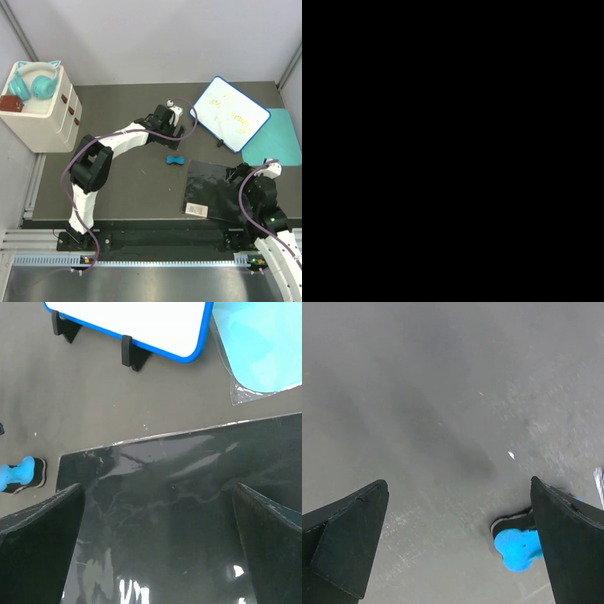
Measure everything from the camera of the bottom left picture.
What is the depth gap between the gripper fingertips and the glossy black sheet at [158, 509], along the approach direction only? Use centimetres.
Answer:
Roughly 2.8 centimeters.
